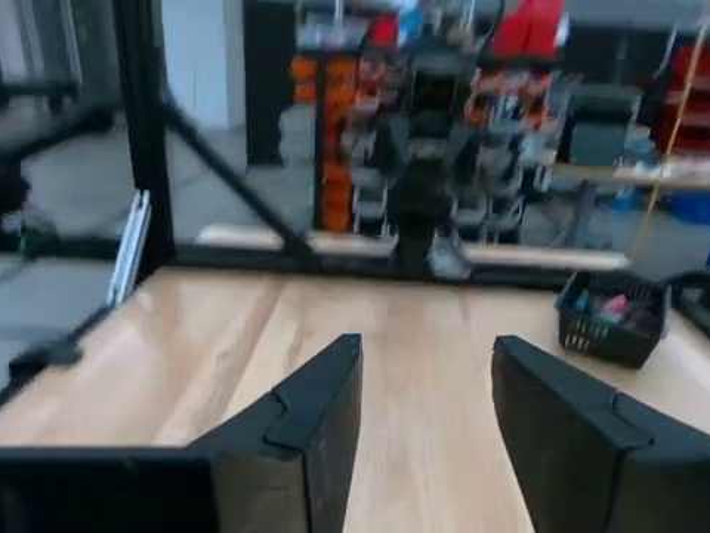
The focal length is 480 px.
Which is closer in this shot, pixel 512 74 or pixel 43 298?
pixel 512 74

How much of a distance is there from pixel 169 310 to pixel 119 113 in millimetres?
292

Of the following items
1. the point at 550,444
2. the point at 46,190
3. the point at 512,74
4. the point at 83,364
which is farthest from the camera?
the point at 46,190

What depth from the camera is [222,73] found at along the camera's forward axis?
183.48 inches

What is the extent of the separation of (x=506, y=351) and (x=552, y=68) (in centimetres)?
232.7

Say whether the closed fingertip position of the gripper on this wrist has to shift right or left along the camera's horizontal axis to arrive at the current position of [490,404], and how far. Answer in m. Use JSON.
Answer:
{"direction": "right", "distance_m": 0.110}

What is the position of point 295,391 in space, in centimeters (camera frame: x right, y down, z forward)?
(-0.9, 1.9, 7.5)

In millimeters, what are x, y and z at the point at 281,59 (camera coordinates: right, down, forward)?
(-633, -1803, 4222)

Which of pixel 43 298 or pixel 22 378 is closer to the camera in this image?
pixel 22 378

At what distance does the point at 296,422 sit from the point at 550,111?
7.864 ft

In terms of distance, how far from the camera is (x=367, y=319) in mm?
582

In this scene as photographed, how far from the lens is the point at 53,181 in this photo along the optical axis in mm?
3538

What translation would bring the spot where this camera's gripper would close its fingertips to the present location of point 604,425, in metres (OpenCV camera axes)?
(0.017, 0.002, -0.047)

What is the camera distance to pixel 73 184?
11.460ft

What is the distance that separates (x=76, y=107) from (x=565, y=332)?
27.33 inches

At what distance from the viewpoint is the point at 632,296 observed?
58.9 cm

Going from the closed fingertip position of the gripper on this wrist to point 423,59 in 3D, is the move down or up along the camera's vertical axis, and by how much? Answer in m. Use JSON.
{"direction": "up", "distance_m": 0.222}

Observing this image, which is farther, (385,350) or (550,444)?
(385,350)

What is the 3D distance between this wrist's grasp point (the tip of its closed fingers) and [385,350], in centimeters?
41.5

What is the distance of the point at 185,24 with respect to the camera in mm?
4576

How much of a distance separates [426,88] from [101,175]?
3851 mm

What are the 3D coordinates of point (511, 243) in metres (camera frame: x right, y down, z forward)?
(0.766, -0.112, 2.307)

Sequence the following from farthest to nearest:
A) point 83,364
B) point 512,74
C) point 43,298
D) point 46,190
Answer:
point 46,190
point 43,298
point 512,74
point 83,364

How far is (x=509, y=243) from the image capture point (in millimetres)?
2307

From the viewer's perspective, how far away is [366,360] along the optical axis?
0.497m

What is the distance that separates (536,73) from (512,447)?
2301mm

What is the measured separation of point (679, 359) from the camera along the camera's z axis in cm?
52.2
